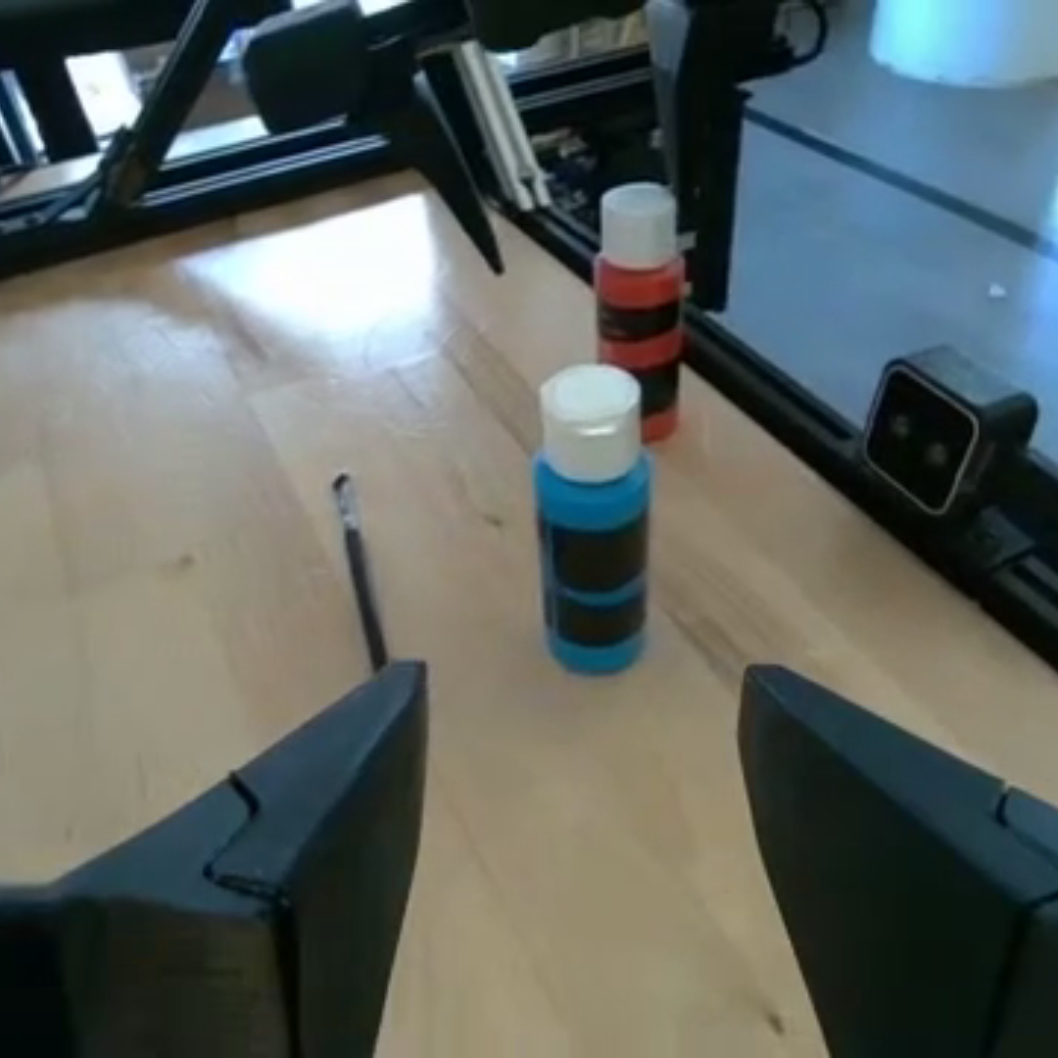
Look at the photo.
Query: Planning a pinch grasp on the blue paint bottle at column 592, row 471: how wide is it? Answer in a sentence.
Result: The breadth of the blue paint bottle at column 592, row 471 is about 3.1 cm.
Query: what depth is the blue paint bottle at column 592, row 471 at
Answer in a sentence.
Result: From the lens, the blue paint bottle at column 592, row 471 is about 25.8 cm away.
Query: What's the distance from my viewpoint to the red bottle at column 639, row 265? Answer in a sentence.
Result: Along the camera's viewing axis, the red bottle at column 639, row 265 is 34.7 cm out.
